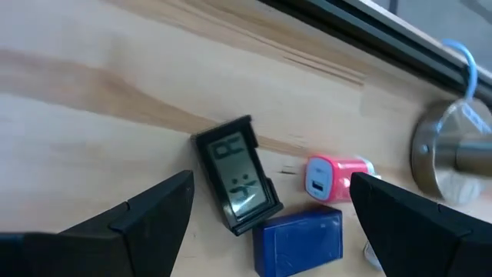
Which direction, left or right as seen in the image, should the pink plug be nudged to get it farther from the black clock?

right

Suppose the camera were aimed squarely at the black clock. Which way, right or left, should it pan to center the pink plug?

right

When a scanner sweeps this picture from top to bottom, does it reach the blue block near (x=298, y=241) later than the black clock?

yes

